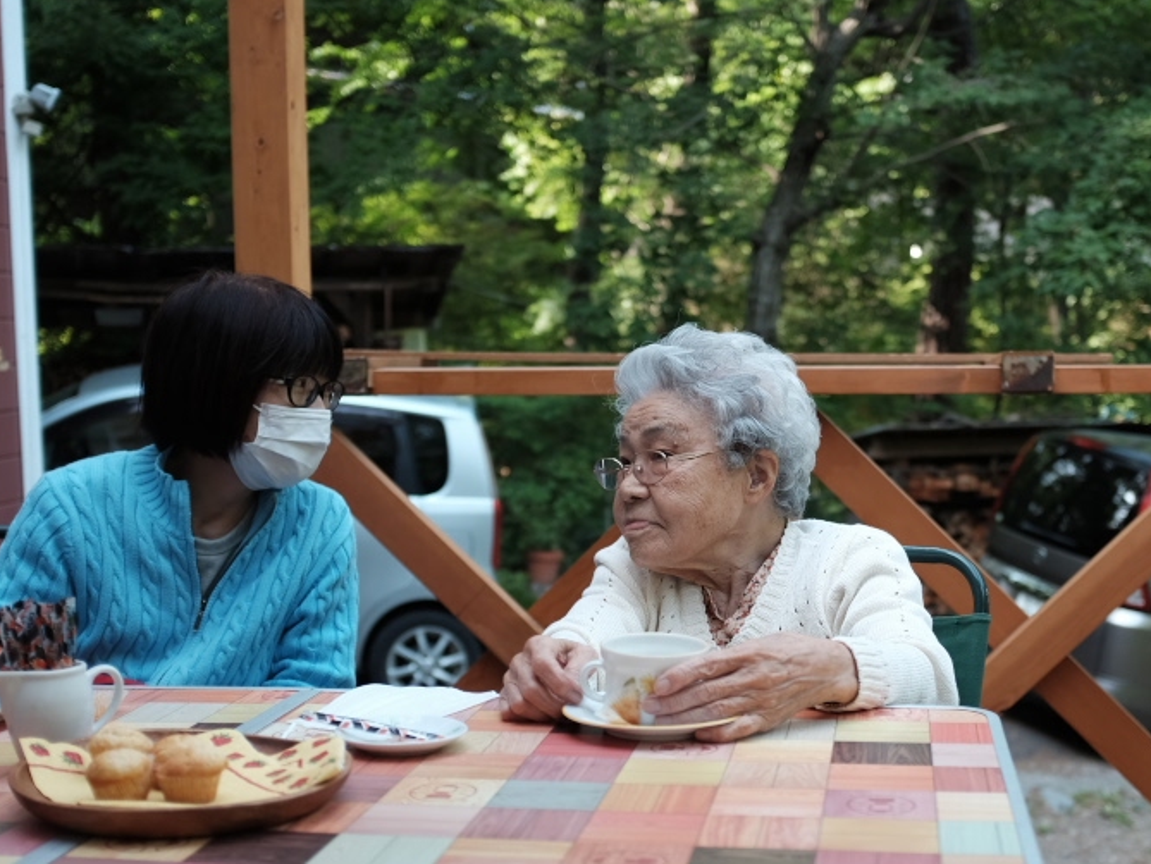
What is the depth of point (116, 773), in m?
1.466
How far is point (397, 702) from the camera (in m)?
1.928
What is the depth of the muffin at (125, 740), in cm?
151.1
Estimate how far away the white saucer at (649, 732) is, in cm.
175.4
